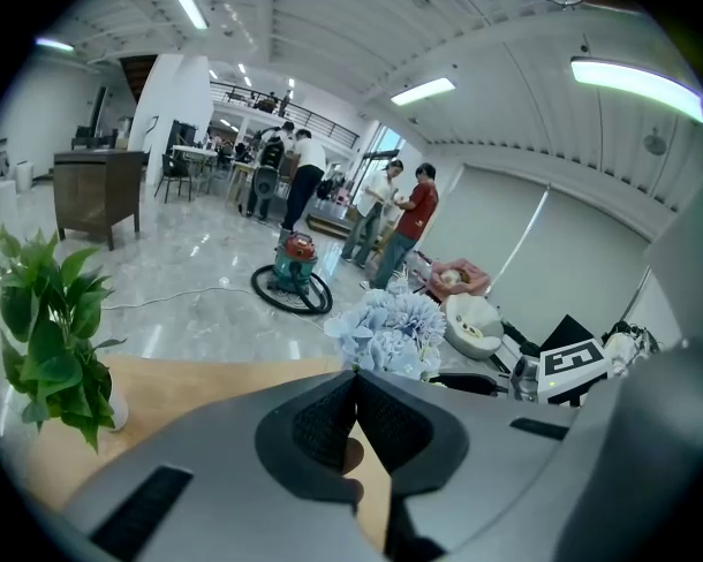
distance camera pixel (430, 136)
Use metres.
2.944
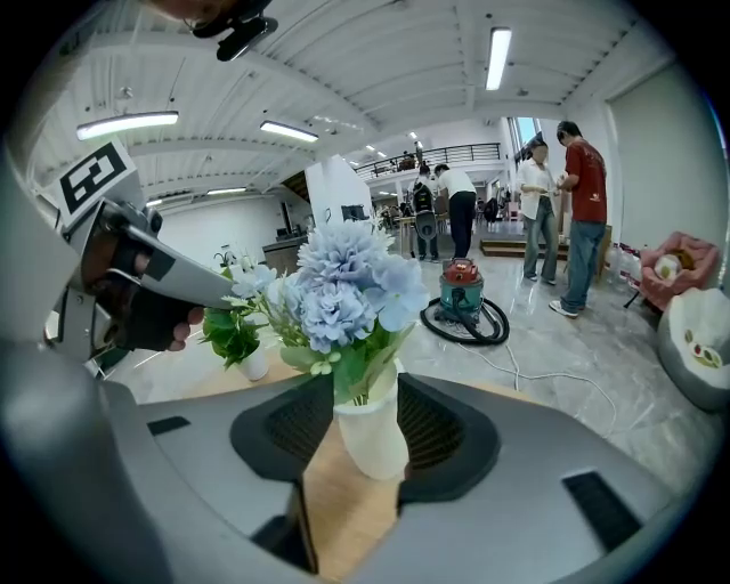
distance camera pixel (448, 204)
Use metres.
2.207
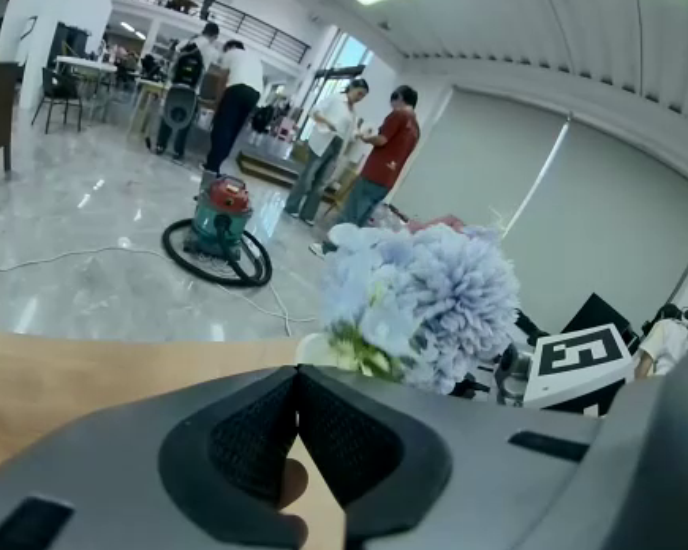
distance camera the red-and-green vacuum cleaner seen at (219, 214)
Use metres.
1.097
